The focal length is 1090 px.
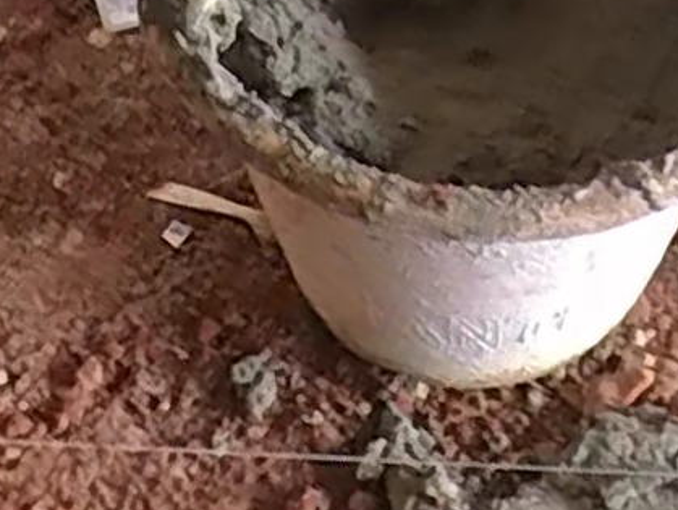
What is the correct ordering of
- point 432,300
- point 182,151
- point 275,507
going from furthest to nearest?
point 182,151
point 275,507
point 432,300

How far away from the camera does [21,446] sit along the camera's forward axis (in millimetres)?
565

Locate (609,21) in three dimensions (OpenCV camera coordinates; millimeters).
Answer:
(130, -112, 511)

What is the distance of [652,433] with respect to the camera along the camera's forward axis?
1.659ft

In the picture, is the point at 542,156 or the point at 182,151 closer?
the point at 542,156

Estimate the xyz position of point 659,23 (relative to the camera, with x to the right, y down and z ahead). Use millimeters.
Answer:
(149, -107, 492)

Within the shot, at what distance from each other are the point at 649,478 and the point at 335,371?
167 millimetres

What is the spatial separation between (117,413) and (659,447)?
0.898 feet

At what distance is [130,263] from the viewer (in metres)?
0.64

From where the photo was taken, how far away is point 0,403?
583 millimetres

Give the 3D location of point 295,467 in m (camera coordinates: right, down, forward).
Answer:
(-0.021, 0.103, 0.538)

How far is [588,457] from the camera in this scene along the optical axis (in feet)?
1.65

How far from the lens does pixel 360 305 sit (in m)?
0.51

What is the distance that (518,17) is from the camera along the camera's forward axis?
537 mm

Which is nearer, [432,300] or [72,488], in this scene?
[432,300]

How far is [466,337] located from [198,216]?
0.722 feet

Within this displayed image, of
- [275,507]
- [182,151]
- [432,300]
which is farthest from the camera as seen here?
[182,151]

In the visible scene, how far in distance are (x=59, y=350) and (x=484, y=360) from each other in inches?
9.35

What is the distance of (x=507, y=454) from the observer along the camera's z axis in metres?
0.53

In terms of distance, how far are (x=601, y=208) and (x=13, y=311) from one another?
375 mm

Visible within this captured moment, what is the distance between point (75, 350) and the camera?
60.4 centimetres

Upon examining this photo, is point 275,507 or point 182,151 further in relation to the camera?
point 182,151

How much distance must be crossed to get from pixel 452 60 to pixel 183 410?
227mm
